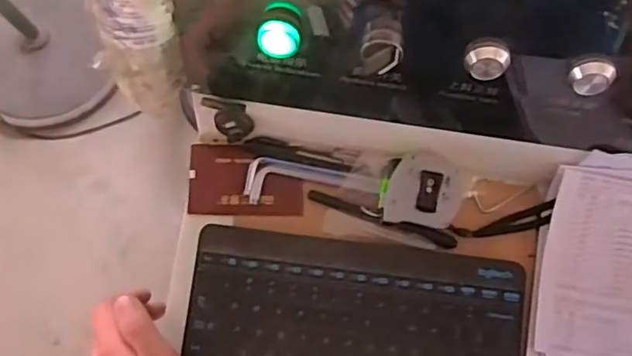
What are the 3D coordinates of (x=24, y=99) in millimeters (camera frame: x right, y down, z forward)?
(-766, -207, 1531)

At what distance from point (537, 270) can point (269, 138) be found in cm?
26.7

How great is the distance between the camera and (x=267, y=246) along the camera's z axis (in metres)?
0.515

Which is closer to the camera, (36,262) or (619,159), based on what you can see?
(619,159)

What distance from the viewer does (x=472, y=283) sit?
0.502 metres

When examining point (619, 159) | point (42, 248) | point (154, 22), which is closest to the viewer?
point (154, 22)

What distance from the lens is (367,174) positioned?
53.0cm

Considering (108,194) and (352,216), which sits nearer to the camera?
(352,216)

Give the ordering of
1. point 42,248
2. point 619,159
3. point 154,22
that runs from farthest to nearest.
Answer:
point 42,248 → point 619,159 → point 154,22

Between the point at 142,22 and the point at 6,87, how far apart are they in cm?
129.3

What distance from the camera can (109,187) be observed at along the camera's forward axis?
1416mm

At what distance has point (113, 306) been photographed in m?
0.471

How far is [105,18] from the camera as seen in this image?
0.409 meters

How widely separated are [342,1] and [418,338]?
0.285 m

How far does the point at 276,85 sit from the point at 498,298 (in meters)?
0.260

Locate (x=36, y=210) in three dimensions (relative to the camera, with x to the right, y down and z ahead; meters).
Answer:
(-0.644, 0.074, 1.340)

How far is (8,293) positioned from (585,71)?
1.324 m

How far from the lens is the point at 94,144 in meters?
1.401

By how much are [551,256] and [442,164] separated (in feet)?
0.423

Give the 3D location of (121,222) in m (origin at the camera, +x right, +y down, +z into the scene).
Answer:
(-0.473, 0.108, 1.416)

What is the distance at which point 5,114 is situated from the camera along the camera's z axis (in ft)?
4.719

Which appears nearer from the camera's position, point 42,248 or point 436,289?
point 436,289

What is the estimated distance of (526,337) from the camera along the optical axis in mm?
507
